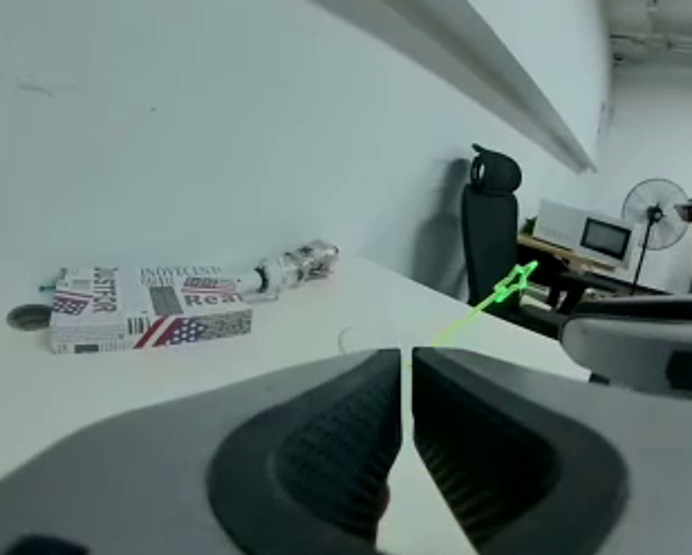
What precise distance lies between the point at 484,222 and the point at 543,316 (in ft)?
1.279

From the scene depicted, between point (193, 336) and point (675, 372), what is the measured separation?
481mm

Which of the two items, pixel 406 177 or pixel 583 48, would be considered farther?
pixel 583 48

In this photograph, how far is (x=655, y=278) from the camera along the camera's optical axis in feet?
9.840

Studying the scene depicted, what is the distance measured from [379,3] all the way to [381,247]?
0.689 meters

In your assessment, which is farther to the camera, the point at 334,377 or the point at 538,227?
the point at 538,227

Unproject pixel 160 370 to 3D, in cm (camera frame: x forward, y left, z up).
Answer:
(39.7, 21.7, -11.7)

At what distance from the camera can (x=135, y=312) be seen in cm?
42.1

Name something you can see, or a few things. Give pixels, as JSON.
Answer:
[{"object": "star stick", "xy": [489, 303]}]

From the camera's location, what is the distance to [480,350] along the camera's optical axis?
21.82 inches

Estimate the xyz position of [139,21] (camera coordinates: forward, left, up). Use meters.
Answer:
(0.393, 0.342, 0.366)

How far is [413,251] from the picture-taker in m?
1.131

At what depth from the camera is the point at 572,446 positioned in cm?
5.8

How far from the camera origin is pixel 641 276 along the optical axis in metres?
3.088

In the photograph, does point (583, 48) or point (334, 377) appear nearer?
point (334, 377)

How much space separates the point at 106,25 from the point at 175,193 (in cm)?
29.2

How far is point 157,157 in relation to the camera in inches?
20.09

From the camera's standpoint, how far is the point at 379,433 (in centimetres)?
10.5
